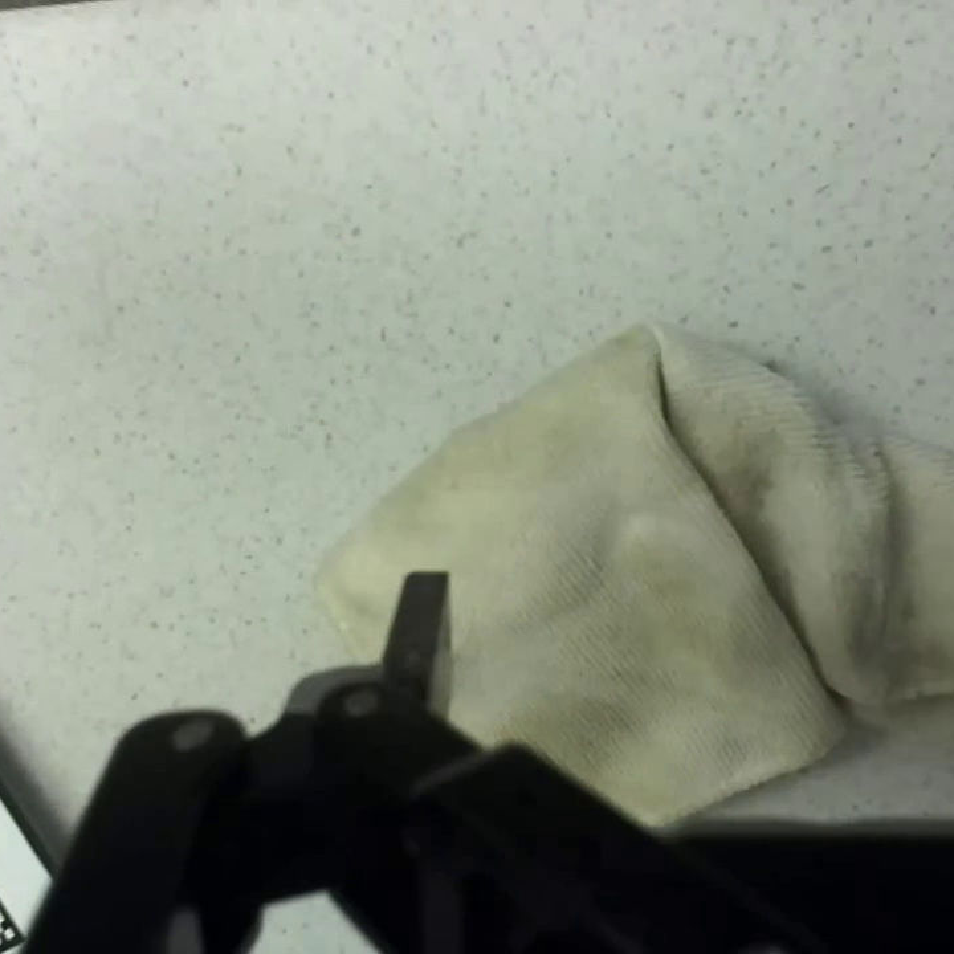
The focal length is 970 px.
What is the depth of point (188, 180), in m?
0.292
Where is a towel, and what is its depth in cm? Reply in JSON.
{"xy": [718, 558], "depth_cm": 25.1}
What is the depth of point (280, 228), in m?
0.289
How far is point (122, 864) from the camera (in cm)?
8.8
